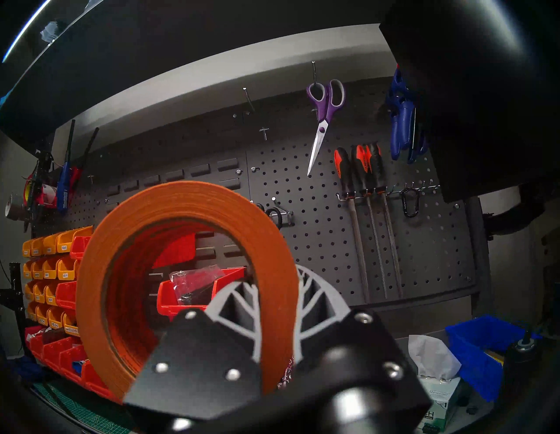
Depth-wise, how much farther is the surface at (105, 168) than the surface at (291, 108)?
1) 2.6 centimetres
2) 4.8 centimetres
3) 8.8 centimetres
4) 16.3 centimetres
3
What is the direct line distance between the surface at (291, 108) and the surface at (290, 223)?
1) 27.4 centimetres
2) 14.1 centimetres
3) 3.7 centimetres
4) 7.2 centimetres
1
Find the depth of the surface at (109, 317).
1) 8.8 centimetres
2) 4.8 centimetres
1
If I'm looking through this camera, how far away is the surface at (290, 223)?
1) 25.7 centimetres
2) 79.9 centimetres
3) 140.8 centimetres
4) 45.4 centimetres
4
